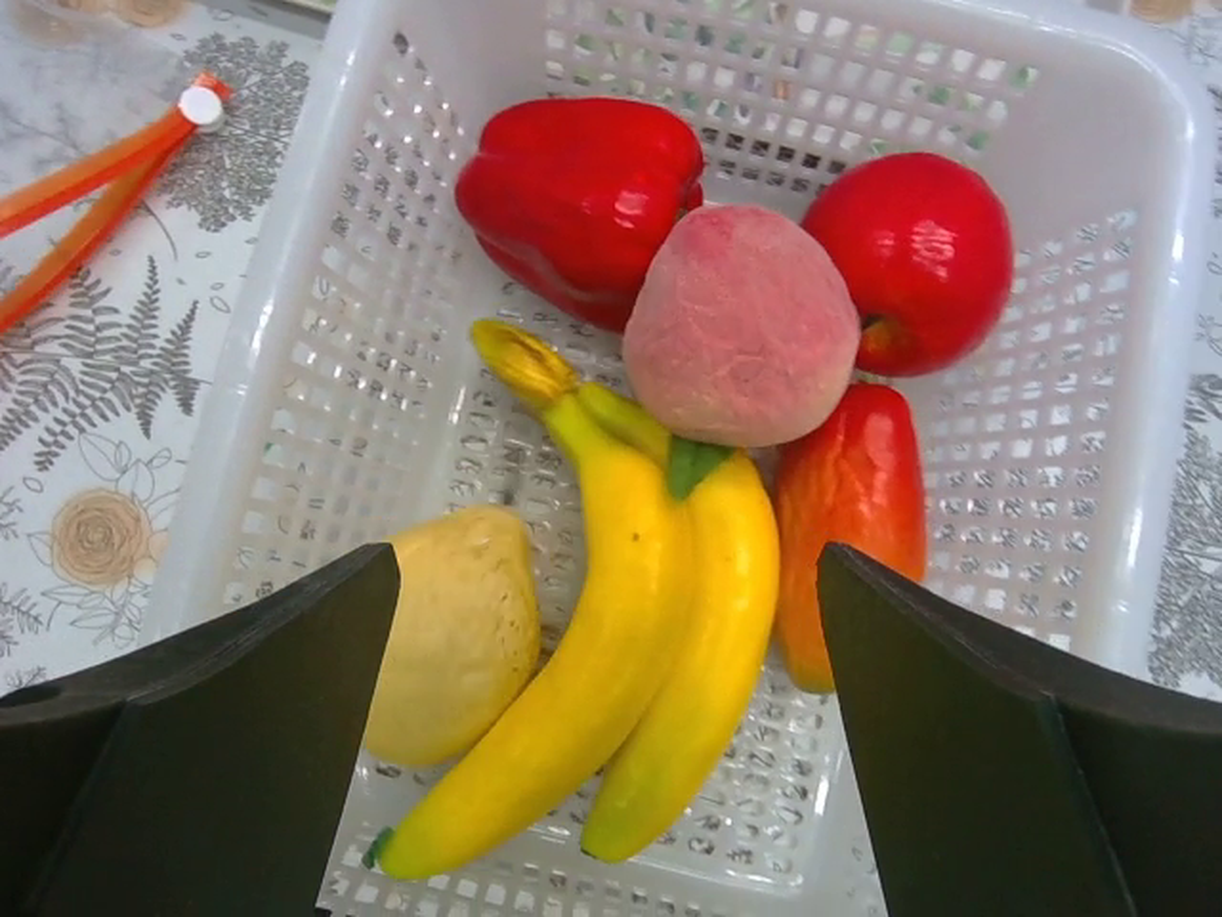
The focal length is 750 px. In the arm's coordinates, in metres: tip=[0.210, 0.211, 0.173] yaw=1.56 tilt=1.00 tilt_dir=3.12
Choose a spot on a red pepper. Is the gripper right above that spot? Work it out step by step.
Red pepper: at (575, 190)
Where the gripper would land: (607, 564)
Offset right in the image ≈ -0.010 m
Offset up in the image ≈ 0.127 m
Image right, in the arm's axes = (cos(yaw), sin(yaw)) = (cos(1.56), sin(1.56)) = (0.011, 1.000)
Image up, in the arm's axes = (-sin(yaw), cos(yaw)) = (-1.000, 0.011)
Move = offset right × image right + offset up × image up = -0.010 × (0.011, 1.000) + 0.127 × (-1.000, 0.011) = (-0.127, -0.009) m
New position = tip + move = (0.210, 0.211) + (-0.127, -0.009) = (0.083, 0.202) m
Length of the move = √((-0.127)² + (-0.009)²) = 0.127 m
Lined up (within 0.02 m)? 0.127 ≥ 0.02, so no
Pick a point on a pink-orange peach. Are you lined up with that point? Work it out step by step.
Pink-orange peach: at (745, 325)
Where the gripper would land: (607, 564)
Offset right in the image ≈ 0.040 m
Offset up in the image ≈ 0.068 m
Image right, in the arm's axes = (cos(yaw), sin(yaw)) = (cos(1.56), sin(1.56)) = (0.011, 1.000)
Image up, in the arm's axes = (-sin(yaw), cos(yaw)) = (-1.000, 0.011)
Move = offset right × image right + offset up × image up = 0.040 × (0.011, 1.000) + 0.068 × (-1.000, 0.011) = (-0.068, 0.041) m
New position = tip + move = (0.210, 0.211) + (-0.068, 0.041) = (0.142, 0.252) m
Length of the move = √((-0.068)² + 0.041²) = 0.079 m
Lined up (within 0.02 m)? 0.079 ≥ 0.02, so no
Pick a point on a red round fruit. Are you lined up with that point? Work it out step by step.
Red round fruit: at (913, 230)
Where the gripper would land: (607, 564)
Offset right in the image ≈ 0.100 m
Offset up in the image ≈ 0.108 m
Image right, in the arm's axes = (cos(yaw), sin(yaw)) = (cos(1.56), sin(1.56)) = (0.011, 1.000)
Image up, in the arm's axes = (-sin(yaw), cos(yaw)) = (-1.000, 0.011)
Move = offset right × image right + offset up × image up = 0.100 × (0.011, 1.000) + 0.108 × (-1.000, 0.011) = (-0.107, 0.101) m
New position = tip + move = (0.210, 0.211) + (-0.107, 0.101) = (0.103, 0.312) m
Length of the move = √((-0.107)² + 0.101²) = 0.147 m
Lined up (within 0.02 m)? 0.147 ≥ 0.02, so no
